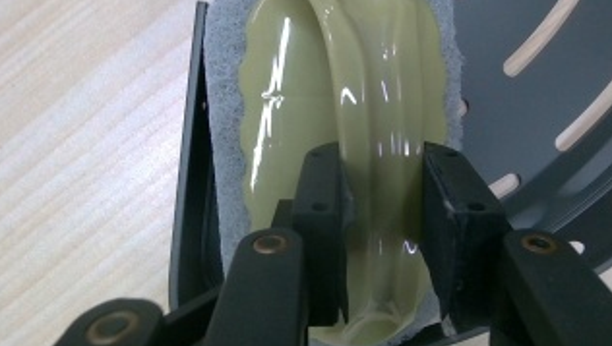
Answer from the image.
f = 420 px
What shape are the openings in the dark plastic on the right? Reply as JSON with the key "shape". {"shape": "elongated slots with rounded ends"}
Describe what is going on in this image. Your black gripper's fingers are on either side of a glossy olive-green item with scalloped edges, above a grey spongy pad and a dark slotted rack on a light wooden surface.
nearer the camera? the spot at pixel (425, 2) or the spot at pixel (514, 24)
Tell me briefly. That would be the spot at pixel (425, 2).
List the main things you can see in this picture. Green scalloped dishes, grey spongy pad, dark slotted rack, black gripper, wooden surface
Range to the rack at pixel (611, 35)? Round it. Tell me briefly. About 16 cm.
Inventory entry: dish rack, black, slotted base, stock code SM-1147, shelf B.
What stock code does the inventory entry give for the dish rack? SM-1147
